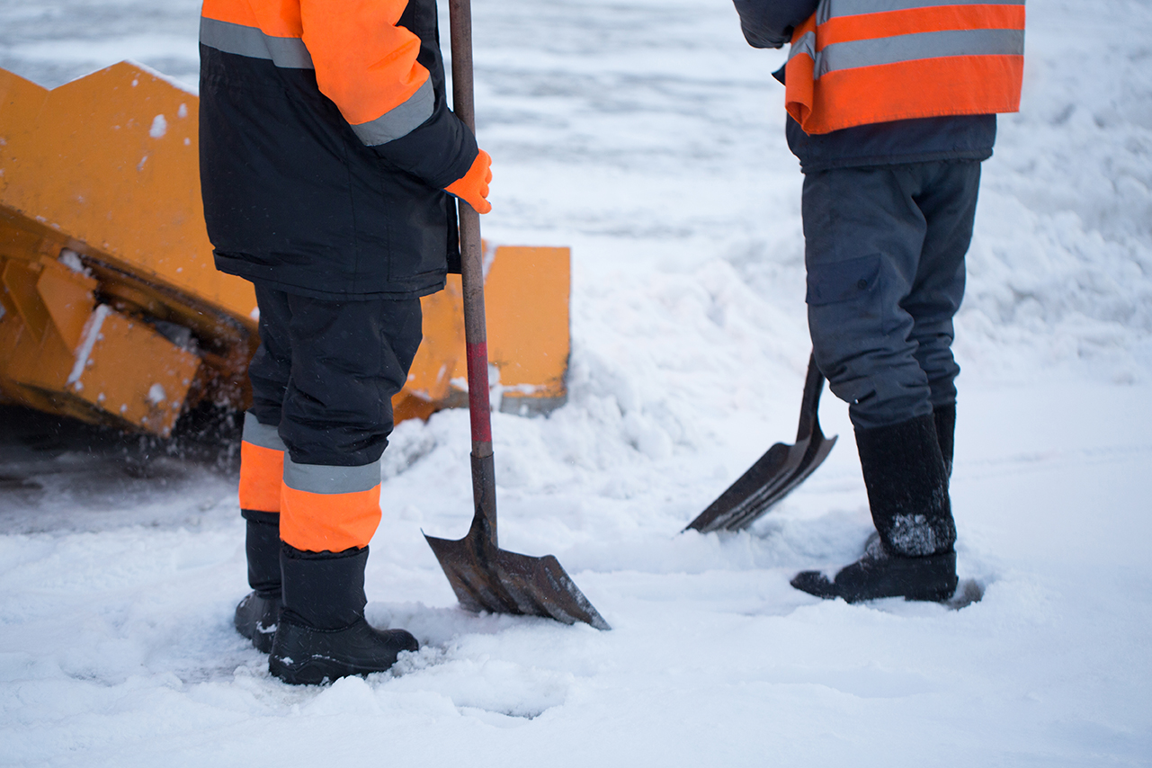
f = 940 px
Camera-to-reflective silver stripe at (x=918, y=48) range (m)? Tell me briefly. Answer: It's roughly 1.59 m from the lens.
Would you mind estimating how wide the reflective silver stripe at (x=918, y=48) is (m)? Tell me briefly. Answer: Looks like 0.04 m.
Set the gripper width for the orange trouser cuff at (x=330, y=505): how wide is it (m)? Tell me briefly. Answer: Just about 0.15 m.
Say which is more distant from the camera: the insulated work trouser at (x=888, y=282) or the orange trouser cuff at (x=330, y=505). Tell me briefly. Answer: I'd go with the insulated work trouser.
Checking: how far is the black winter boot at (x=900, y=520) from the snow shovel at (x=772, y=470) (m)? Tell me briefly. Answer: Straight line: 0.35 m.
Checking: how far is the insulated work trouser at (x=888, y=282) from the reflective silver stripe at (x=918, y=48) (m)? Tell me briefly. Answer: Around 0.40 m.
